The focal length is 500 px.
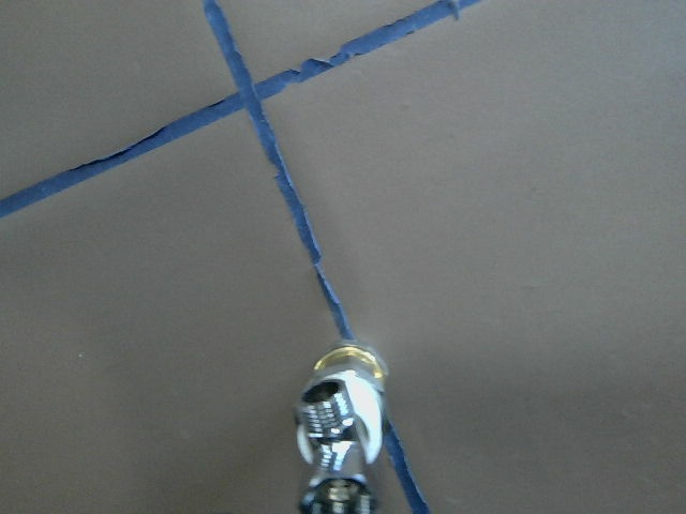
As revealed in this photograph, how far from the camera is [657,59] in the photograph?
0.276 metres

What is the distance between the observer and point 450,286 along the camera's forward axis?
28.9cm

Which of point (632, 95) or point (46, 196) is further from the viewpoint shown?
point (46, 196)

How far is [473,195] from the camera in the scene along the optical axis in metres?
0.285

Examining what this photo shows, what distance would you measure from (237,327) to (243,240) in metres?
0.052

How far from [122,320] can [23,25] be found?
0.609 feet

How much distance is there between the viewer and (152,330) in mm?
299

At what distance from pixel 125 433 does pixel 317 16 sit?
274 mm

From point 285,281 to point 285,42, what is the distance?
138 millimetres

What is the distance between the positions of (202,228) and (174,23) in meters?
0.121

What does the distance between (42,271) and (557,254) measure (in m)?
0.307

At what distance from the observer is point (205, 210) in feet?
0.962

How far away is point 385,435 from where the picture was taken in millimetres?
296

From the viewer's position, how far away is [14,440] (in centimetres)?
30.7

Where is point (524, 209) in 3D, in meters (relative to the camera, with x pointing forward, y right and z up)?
(0.284, 0.103, 0.026)

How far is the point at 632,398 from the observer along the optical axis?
0.942ft

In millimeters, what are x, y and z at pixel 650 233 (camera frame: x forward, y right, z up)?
(281, 174, 12)

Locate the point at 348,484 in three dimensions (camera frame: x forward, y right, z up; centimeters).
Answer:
(18.5, 0.2, -8.6)

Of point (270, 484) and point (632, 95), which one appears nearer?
point (632, 95)

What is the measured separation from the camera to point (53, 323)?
11.89 inches
